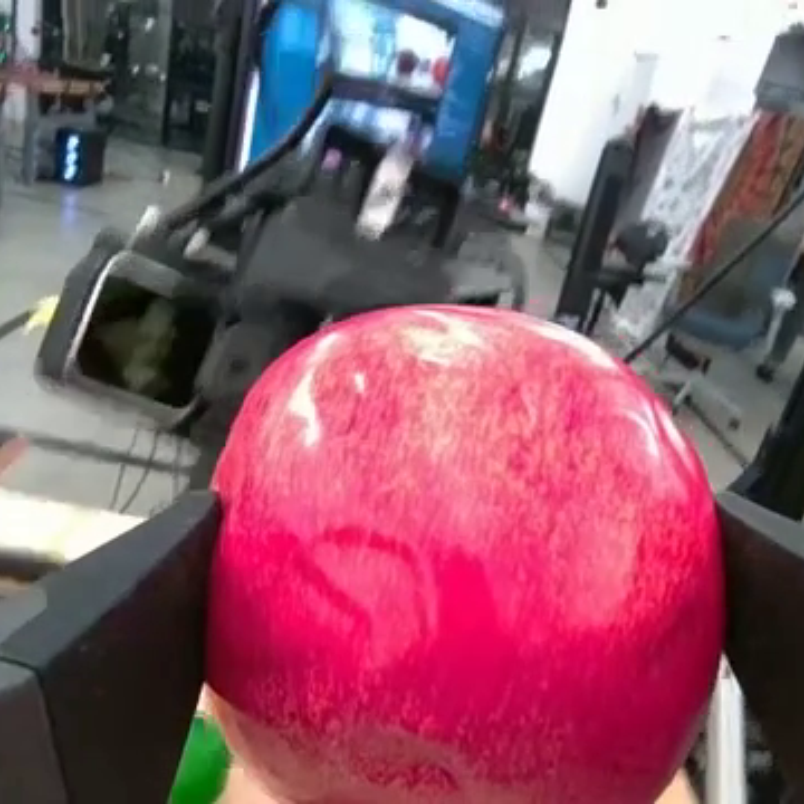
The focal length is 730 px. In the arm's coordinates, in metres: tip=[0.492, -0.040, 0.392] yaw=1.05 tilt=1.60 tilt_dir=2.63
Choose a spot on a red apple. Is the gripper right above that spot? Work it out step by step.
Red apple: at (467, 599)
Going straight down, the gripper lands at: (459, 534)
Error right in the picture ≈ -0.002 m
Error up in the picture ≈ -0.028 m
Picture right, in the arm's axes = (cos(yaw), sin(yaw)) = (cos(1.05), sin(1.05)) = (0.498, 0.867)
Picture up, in the arm's axes = (-sin(yaw), cos(yaw)) = (-0.867, 0.498)
Move = error right · picture right + error up · picture up = -0.002 · (0.498, 0.867) + (-0.028) · (-0.867, 0.498) = (0.023, -0.016) m
Target = tip + move = (0.492, -0.040) + (0.023, -0.016) = (0.515, -0.056) m
Distance to move = √(0.023² + (-0.016)²) = 0.028 m
Lined up (within 0.02 m)? 0.028 ≥ 0.02, so no
